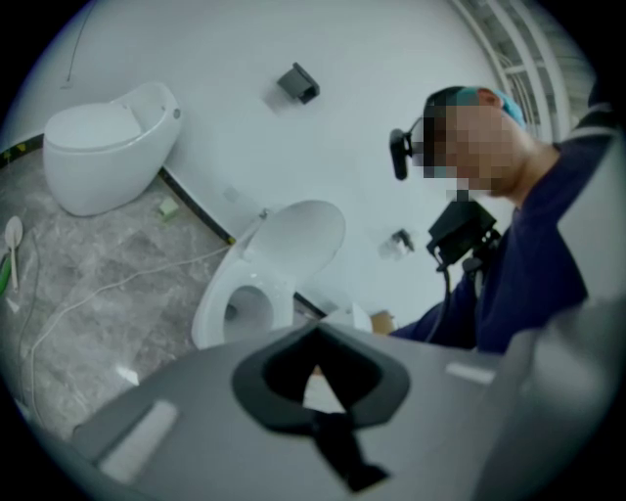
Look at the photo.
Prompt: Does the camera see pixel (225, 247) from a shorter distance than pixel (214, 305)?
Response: no

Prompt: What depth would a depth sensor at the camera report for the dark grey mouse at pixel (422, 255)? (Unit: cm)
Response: not in view

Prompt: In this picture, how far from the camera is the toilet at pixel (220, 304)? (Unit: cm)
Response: 47.4

